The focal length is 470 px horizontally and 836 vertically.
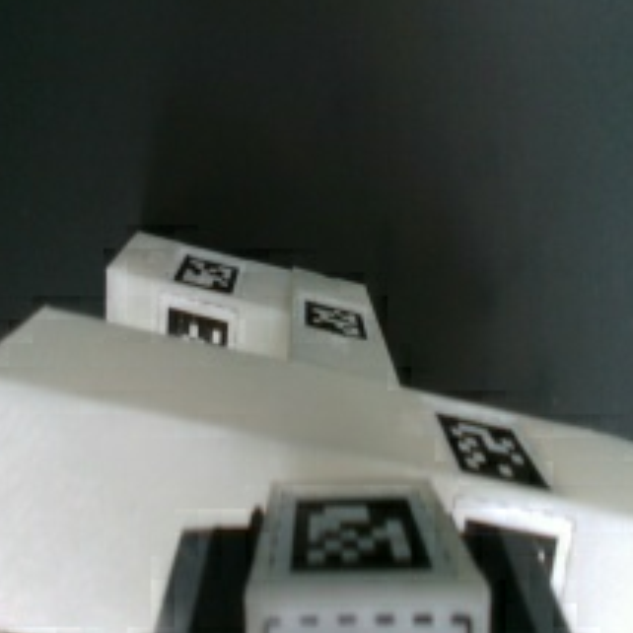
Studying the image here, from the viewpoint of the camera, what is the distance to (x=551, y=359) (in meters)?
0.198

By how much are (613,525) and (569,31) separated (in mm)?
124

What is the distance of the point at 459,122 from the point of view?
18.3 cm

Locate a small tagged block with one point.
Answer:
(350, 551)

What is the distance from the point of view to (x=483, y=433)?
111 mm

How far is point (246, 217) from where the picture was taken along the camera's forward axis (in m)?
0.186

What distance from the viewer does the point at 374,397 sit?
112 millimetres

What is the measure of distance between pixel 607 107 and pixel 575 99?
1.4 cm

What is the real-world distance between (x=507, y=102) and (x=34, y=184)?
0.184 meters

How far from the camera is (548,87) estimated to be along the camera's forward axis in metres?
0.183

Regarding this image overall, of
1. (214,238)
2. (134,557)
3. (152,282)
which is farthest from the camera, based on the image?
(214,238)

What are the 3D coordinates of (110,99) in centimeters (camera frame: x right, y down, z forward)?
(-7.8, -4.6, 17.8)

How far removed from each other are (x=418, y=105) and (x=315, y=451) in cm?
11.7

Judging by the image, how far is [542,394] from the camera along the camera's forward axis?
0.656 feet

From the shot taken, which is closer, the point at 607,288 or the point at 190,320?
the point at 190,320

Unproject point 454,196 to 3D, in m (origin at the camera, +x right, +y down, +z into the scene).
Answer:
(0.055, -0.027, 0.187)

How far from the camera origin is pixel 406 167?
0.607ft

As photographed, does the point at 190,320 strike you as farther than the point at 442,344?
No
